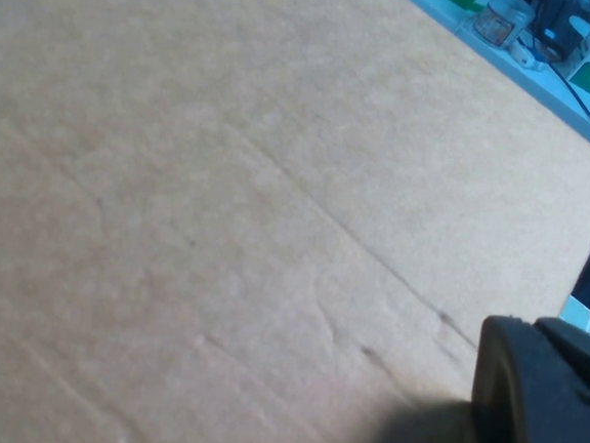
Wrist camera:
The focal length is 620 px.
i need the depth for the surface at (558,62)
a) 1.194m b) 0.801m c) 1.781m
b

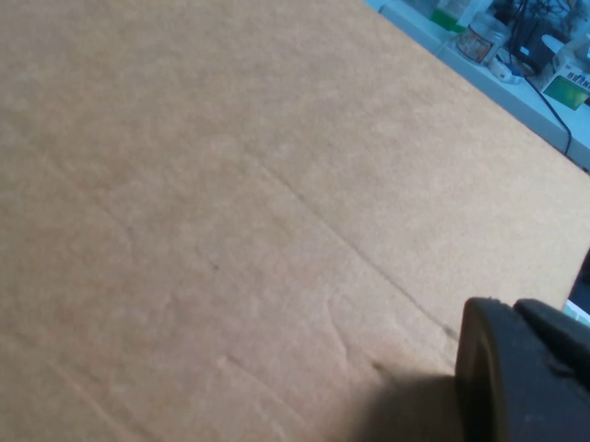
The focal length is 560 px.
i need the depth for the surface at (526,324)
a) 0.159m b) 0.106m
b

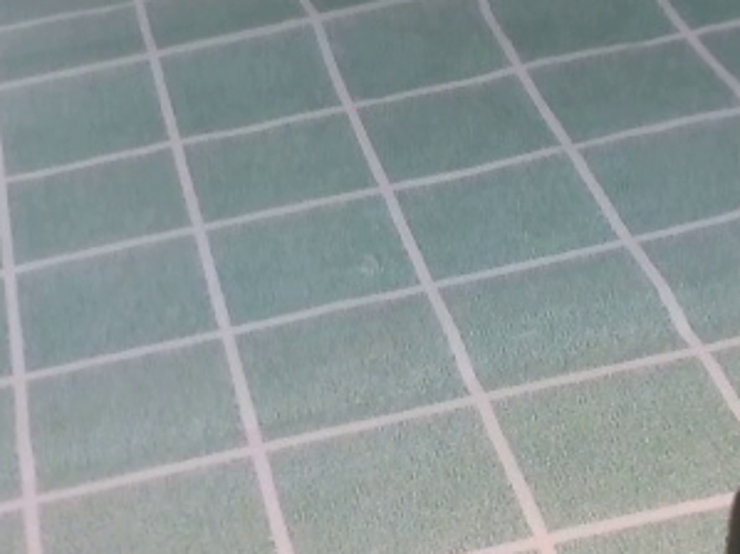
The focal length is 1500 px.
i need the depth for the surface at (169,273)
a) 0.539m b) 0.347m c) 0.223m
b

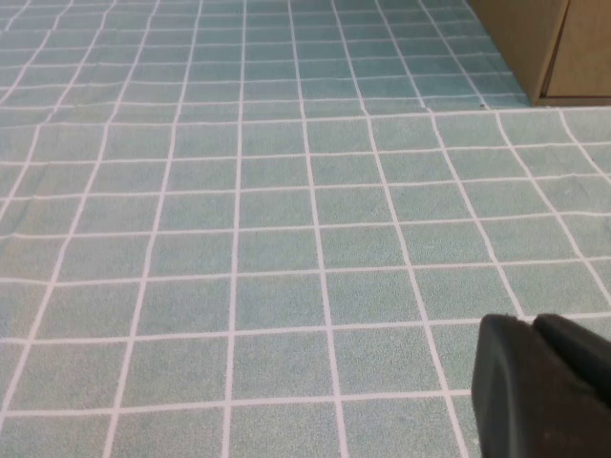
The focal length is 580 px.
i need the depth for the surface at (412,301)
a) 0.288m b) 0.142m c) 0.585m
a

